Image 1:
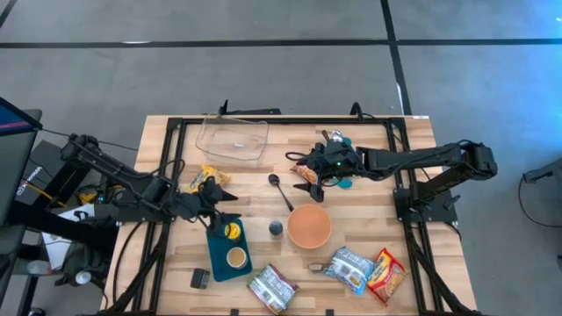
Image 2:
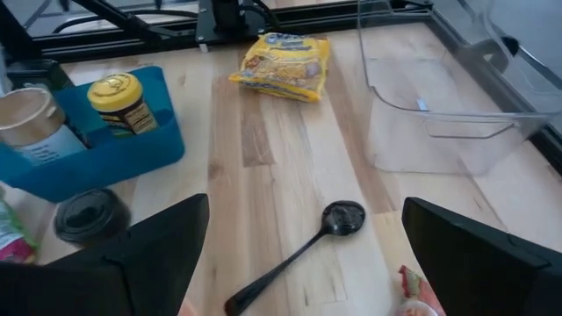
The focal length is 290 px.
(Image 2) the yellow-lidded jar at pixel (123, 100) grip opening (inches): 1.8
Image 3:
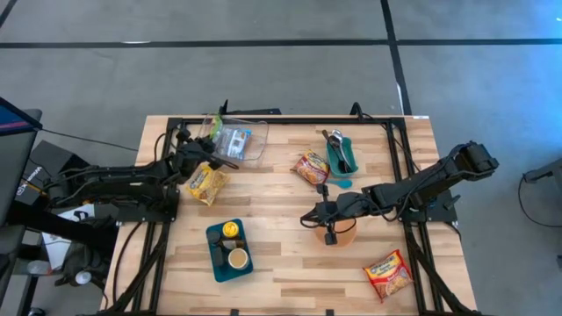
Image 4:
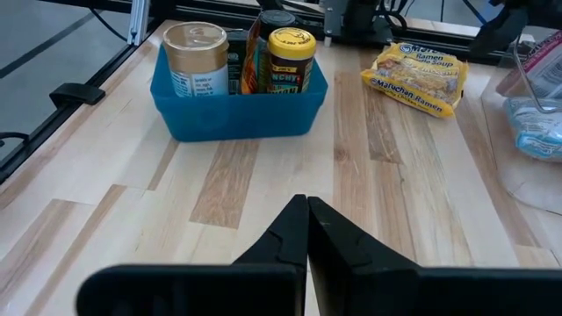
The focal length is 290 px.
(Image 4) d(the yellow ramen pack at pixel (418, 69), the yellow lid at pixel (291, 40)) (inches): 8.8
